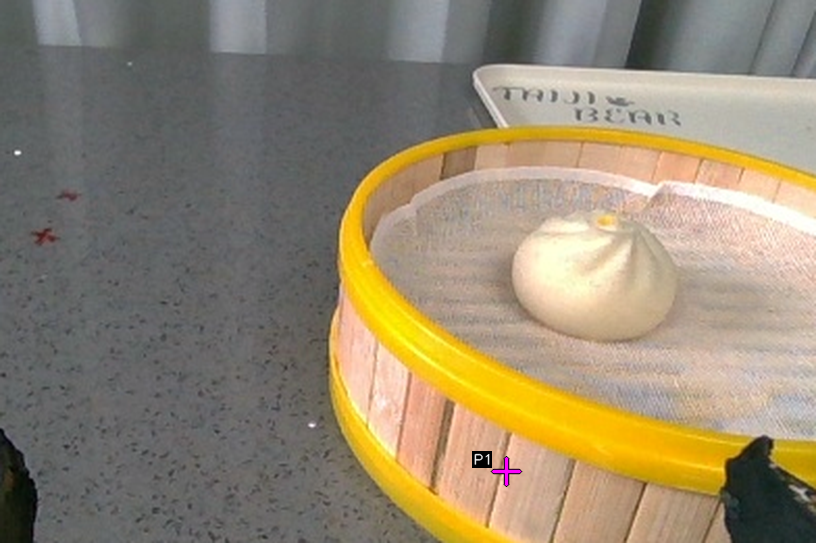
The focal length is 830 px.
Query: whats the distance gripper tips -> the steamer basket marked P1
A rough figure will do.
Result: about 13 centimeters
